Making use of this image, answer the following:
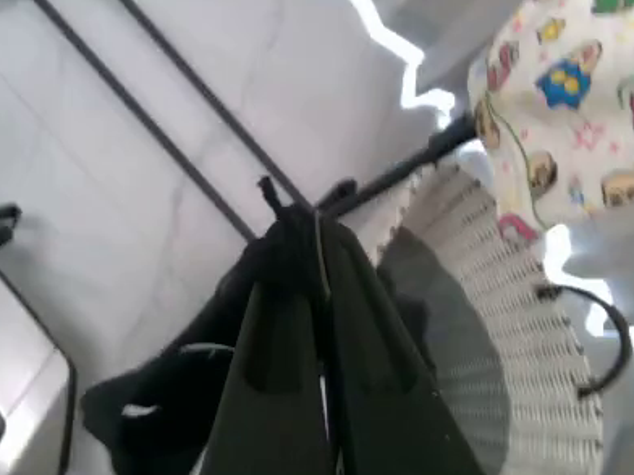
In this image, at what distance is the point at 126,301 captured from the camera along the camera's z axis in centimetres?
87.3

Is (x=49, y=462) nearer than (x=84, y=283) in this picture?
Yes

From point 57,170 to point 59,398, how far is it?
18.02 inches

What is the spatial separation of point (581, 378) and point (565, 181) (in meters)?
0.361

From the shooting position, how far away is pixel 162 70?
3.334 ft

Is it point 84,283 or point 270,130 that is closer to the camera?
point 84,283

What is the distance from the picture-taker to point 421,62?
127.3 centimetres

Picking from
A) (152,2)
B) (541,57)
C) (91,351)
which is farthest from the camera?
(152,2)

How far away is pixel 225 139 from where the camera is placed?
3.422ft

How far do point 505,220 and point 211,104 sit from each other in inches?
28.33

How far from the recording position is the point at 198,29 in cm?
107.7

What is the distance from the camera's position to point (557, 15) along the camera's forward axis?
474 mm

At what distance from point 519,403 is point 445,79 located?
2.459 feet

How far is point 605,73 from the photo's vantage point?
417 mm

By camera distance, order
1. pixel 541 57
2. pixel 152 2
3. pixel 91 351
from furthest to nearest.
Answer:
pixel 152 2 > pixel 91 351 > pixel 541 57

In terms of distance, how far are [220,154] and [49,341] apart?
548 millimetres

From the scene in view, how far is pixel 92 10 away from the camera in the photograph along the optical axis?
979 mm

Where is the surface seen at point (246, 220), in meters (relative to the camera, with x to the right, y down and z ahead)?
(-0.138, -0.033, 1.020)

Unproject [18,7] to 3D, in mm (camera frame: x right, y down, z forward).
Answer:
(-543, -421, 910)

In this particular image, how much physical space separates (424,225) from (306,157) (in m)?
0.399

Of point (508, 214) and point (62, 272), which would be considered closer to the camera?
point (508, 214)

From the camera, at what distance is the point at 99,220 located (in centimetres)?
88.5

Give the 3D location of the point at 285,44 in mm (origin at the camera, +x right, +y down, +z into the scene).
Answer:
(-72, -428, 1171)
